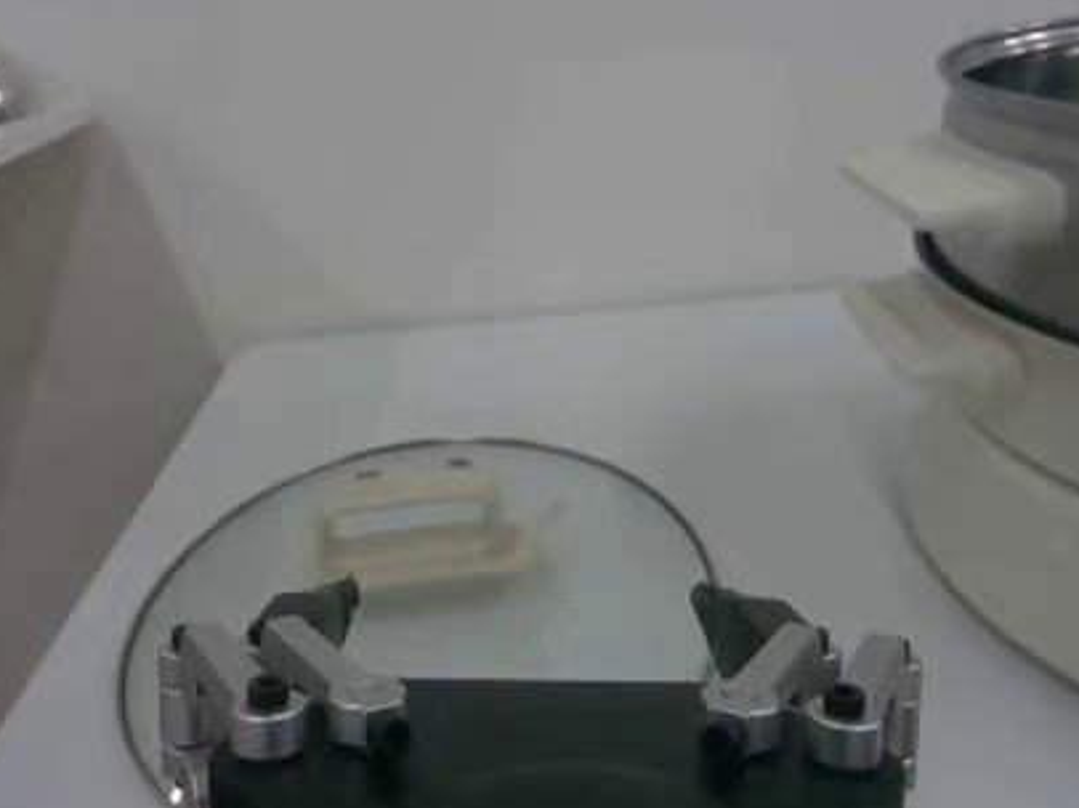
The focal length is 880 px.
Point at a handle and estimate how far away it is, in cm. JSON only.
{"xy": [939, 182], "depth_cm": 29.7}
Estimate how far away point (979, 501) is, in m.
0.355
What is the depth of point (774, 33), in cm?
61.1
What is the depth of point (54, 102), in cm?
63.3
